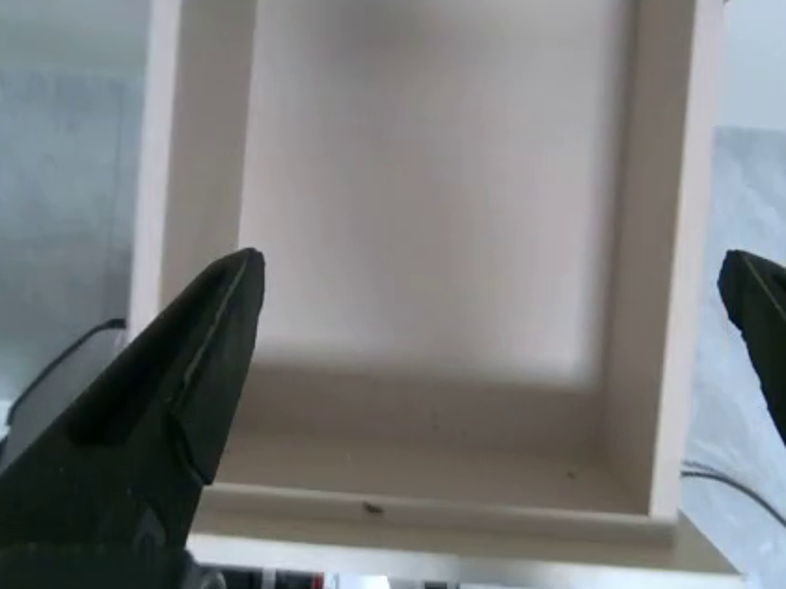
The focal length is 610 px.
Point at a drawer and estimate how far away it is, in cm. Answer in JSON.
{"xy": [431, 105], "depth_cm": 53.6}
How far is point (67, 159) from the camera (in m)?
0.888
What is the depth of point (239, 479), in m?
0.403
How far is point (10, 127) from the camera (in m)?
0.889
